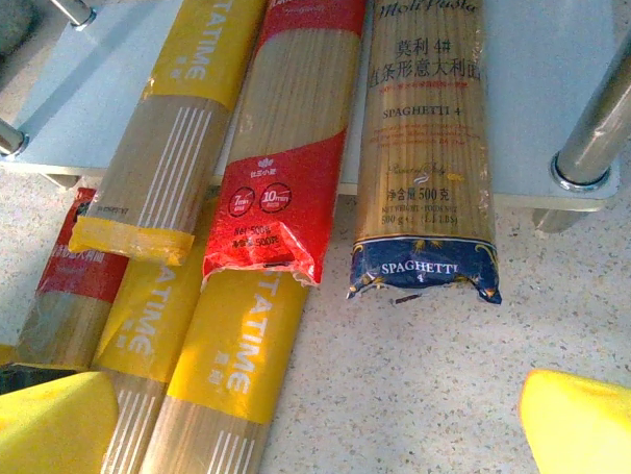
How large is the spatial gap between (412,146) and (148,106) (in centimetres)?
20.7

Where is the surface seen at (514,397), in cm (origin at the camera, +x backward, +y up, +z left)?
(-25.8, -10.2, -12.7)

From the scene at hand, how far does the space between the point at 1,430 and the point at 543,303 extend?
294 mm

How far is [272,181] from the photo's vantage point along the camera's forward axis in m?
0.251

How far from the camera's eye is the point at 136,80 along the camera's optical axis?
1.213 ft

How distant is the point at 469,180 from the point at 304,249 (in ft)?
0.327

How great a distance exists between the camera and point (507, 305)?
0.919ft

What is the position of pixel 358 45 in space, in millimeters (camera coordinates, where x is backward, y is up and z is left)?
(-298, 140, -31)

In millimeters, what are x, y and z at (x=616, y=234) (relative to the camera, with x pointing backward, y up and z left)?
(-280, 1, -208)

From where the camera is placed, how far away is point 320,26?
30.0cm

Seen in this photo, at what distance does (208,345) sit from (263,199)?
0.396ft

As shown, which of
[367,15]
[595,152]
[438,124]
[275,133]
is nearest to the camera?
[595,152]

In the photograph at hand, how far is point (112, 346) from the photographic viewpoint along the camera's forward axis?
1.000 ft

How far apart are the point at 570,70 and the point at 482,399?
22.1 cm

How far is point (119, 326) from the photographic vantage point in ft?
1.022

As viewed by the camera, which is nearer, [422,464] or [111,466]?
[422,464]

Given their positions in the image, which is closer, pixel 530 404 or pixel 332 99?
pixel 530 404

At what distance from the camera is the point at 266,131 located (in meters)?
0.273

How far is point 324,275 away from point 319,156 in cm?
10.4

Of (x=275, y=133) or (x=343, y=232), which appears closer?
(x=275, y=133)

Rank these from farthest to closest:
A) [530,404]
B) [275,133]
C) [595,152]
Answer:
[275,133] > [595,152] > [530,404]

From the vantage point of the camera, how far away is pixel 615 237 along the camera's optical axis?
28.0 centimetres

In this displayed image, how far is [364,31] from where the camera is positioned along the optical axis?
307 millimetres
